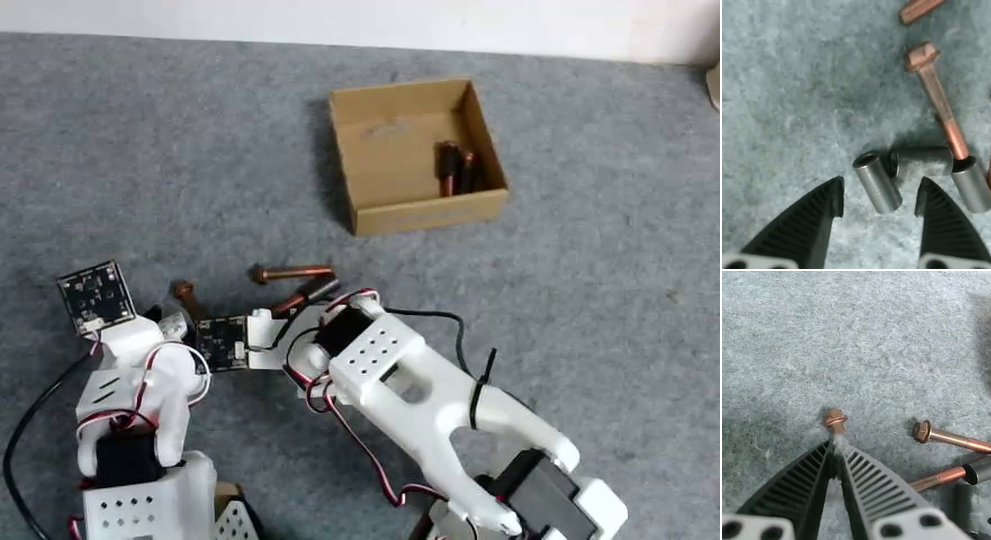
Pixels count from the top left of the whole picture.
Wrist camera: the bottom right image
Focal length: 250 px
Q: what is distance of the held bolt at pixel <834, 420> to the camera
[cm] Round it. Number only.
A: 20
Q: Kindly provide the distance between the point at <741, 311> and the point at <860, 412>. [cm] Round it. Number only.
A: 15
Q: The point at <741, 311> — depth, in cm? Round it. Number only.
A: 24
Q: how far away is the point at <860, 412> from the camera in this shot
[cm] Round it. Number only.
A: 22
Q: From where this photo was taken, how far away is the point at <963, 522>, in cm? Round it. Number only.
A: 19
